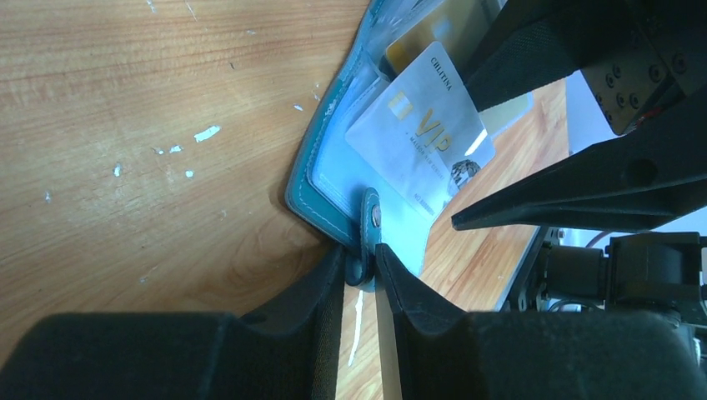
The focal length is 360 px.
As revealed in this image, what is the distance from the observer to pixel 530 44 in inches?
5.69

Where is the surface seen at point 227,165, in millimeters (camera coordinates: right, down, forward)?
(-41, -12, 112)

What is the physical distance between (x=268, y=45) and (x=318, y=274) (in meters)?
0.079

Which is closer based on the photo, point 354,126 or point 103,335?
point 103,335

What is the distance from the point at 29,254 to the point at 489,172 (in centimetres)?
28.6

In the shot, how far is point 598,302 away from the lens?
14.59 inches

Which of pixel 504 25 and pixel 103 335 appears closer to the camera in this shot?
pixel 103 335

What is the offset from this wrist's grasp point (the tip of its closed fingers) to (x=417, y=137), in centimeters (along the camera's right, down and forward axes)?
(2.7, -4.8, 1.3)

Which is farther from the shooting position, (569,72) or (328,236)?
(569,72)

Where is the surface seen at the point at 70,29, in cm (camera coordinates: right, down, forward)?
(-6.6, -3.9, 8.1)

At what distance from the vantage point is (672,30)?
0.361 ft

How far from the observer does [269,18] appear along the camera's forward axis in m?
0.123

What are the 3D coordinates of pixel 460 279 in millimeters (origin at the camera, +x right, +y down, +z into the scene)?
(72, 54, 256)

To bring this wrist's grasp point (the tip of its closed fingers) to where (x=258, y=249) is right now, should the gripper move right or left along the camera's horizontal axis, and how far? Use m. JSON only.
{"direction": "left", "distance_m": 0.034}

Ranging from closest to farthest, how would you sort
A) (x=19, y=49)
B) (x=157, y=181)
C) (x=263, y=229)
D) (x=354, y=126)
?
(x=19, y=49), (x=157, y=181), (x=263, y=229), (x=354, y=126)

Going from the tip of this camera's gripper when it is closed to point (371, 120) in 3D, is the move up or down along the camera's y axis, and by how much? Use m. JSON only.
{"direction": "up", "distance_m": 0.053}

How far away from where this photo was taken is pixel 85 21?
0.272 feet

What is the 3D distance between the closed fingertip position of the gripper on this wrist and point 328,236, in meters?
0.016

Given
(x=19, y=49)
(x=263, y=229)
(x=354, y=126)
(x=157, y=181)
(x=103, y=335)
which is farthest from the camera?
(x=354, y=126)

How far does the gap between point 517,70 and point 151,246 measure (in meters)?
0.157

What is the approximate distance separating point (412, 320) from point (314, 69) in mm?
106

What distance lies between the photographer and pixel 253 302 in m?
0.122

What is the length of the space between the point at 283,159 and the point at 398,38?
0.245 feet

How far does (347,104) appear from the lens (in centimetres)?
14.7

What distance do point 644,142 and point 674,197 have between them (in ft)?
0.135

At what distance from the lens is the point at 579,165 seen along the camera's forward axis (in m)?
0.116

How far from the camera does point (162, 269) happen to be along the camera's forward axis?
98mm
